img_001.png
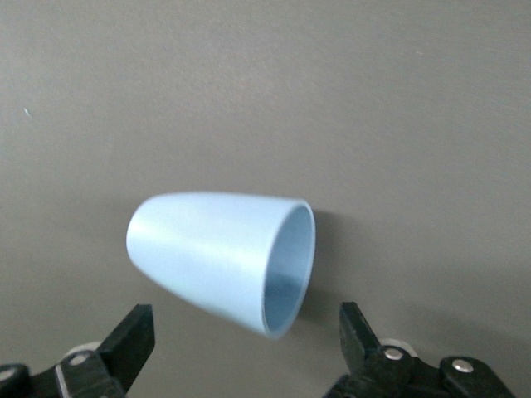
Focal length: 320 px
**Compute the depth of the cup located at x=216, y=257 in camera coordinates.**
about 162mm

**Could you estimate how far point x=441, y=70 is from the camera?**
about 180mm

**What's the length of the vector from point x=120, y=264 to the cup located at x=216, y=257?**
about 156mm

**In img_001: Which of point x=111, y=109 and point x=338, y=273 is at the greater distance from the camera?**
point x=111, y=109

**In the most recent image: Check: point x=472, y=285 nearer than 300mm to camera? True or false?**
true

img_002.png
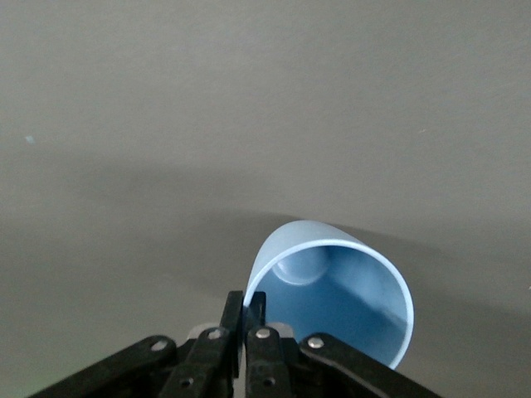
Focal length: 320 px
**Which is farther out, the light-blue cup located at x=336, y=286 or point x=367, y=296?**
the light-blue cup located at x=336, y=286

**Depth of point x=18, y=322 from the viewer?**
about 345mm

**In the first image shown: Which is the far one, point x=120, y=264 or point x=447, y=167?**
point x=120, y=264

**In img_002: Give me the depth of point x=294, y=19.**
about 220mm

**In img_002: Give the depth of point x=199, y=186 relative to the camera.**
about 263mm

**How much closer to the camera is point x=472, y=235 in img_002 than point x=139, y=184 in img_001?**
38mm

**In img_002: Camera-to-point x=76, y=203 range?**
about 295mm

